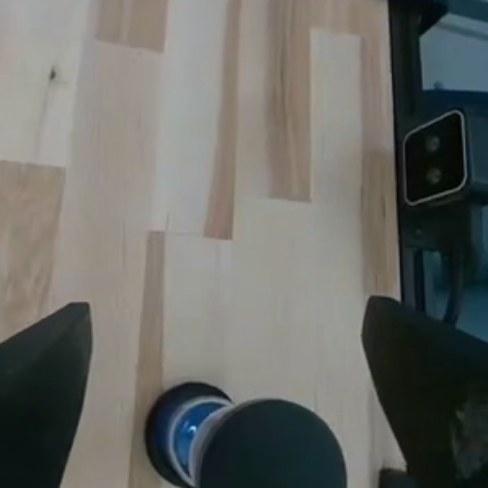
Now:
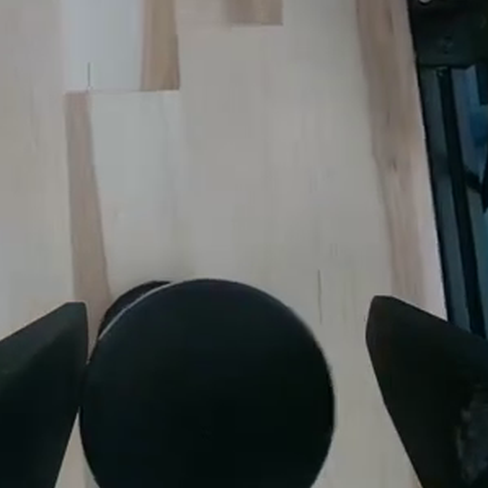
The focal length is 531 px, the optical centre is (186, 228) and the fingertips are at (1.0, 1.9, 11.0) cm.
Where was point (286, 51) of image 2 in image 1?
[309, 222]
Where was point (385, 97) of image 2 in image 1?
[375, 264]
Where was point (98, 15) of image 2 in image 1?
[180, 177]
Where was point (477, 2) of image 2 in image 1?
[445, 213]
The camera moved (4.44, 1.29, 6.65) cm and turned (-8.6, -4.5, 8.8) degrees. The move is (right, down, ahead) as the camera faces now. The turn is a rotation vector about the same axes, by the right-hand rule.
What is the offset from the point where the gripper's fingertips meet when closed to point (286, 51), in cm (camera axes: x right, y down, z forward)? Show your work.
In image 1: (309, 222)
Lens distortion: small
With the camera's turn undone = (309, 222) rotated by (8.6, 4.5, -8.8) degrees = (347, 118)
Disparity in y = 118 - 51 = 67 px
Pixels from centre = 118 - 228 = -110 px
Depth = (focal length * move down - pixels from centre * move ahead) / disparity = (531 * 1.29 - (-110) * 6.65) / 67 = (684.99 - (-731.5)) / 67 = 1416.49 / 67 = 21.1 cm
Right of the camera = (x - centre x) * depth / focal length = (286 - 186) * 21.1 / 531 = 4.0 cm
Down from the camera = (y - centre y) * depth / focal length = (51 - 228) * 21.1 / 531 = -7.0 cm
From the fingertips = (right, down, depth) - fingertips = (4.0, -7.0, 21.1) - (1.0, 1.9, 11.0) = (3.0, -8.9, 10.1) cm
Would closing now pinch that exact spot? no
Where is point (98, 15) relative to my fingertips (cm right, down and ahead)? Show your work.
In image 1: (180, 177)
Lens distortion: small
With the camera's turn undone = (180, 177) rotated by (8.6, 4.5, -8.8) degrees = (208, 93)
Disparity in x = 208 - 98 = 110 px
Pixels from centre = 208 - 186 = 22 px
Depth = (focal length * move right - pixels from centre * move ahead) / disparity = (531 * 4.44 - 22 * 6.65) / 110 = (2357.64 - 146.3) / 110 = 2211.34 / 110 = 20.1 cm
Right of the camera = (x - centre x) * depth / focal length = (98 - 186) * 20.1 / 531 = -3.3 cm
Down from the camera = (y - centre y) * depth / focal length = (15 - 228) * 20.1 / 531 = -8.1 cm
From the fingertips = (right, down, depth) - fingertips = (-3.3, -8.1, 20.1) - (1.0, 1.9, 11.0) = (-4.3, -10.0, 9.1) cm
Would closing now pinch that exact spot? no
